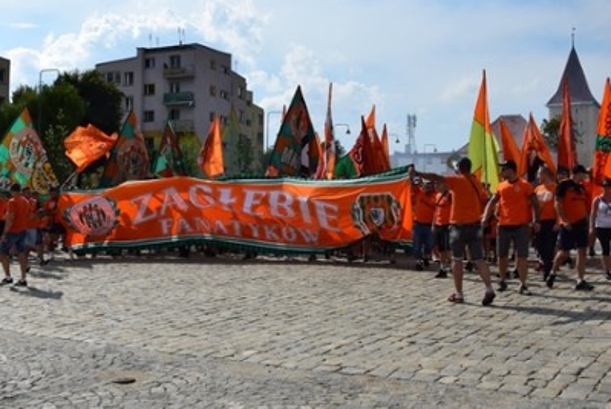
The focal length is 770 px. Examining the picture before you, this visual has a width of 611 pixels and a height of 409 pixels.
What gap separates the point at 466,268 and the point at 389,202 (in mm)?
2007

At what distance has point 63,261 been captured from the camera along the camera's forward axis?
1827 centimetres

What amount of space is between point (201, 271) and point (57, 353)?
770cm

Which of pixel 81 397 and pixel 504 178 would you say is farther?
pixel 504 178

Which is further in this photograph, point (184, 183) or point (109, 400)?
point (184, 183)

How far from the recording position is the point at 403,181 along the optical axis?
15600mm

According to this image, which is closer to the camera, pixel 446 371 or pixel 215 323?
pixel 446 371

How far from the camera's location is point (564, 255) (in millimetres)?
12443

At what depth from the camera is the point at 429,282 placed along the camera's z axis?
12.7 m

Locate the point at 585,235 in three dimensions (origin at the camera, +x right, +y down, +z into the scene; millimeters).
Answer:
(4164, 454, 11430)

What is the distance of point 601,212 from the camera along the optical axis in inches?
488

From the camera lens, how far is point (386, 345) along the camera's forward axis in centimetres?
749

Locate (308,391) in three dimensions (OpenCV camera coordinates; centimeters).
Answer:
(2, 139, 584)

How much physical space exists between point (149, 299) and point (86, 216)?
8.54m

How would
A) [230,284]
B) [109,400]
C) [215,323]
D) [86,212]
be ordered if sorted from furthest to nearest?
[86,212] > [230,284] > [215,323] > [109,400]

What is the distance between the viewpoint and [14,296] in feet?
38.7

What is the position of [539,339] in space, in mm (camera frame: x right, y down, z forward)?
(2311, 1327, 7633)

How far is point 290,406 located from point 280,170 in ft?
51.1

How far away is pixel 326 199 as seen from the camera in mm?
16485

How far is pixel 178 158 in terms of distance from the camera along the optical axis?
21.8 meters

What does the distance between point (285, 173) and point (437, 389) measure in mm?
15351

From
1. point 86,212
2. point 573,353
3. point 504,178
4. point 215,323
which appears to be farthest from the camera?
point 86,212

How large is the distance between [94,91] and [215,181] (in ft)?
151
